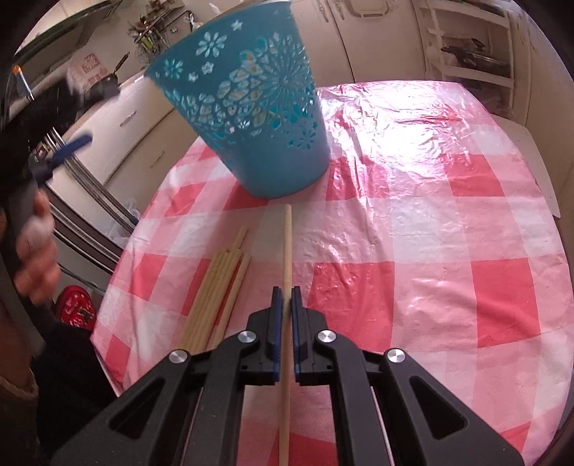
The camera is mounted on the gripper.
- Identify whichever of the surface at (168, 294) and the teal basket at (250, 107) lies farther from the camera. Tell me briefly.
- The surface at (168, 294) is further away.
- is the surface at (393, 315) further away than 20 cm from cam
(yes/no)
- no
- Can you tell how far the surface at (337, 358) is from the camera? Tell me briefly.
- The depth is 6.6 cm.
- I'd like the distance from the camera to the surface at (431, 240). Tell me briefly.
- The depth is 12.6 cm.
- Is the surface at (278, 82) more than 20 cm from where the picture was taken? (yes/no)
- no
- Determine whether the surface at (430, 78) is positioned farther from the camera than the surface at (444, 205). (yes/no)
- yes
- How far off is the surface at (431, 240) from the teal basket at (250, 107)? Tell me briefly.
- Close to 14.9 cm.
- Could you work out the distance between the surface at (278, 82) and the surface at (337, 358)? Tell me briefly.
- It comes to 15.3 cm.
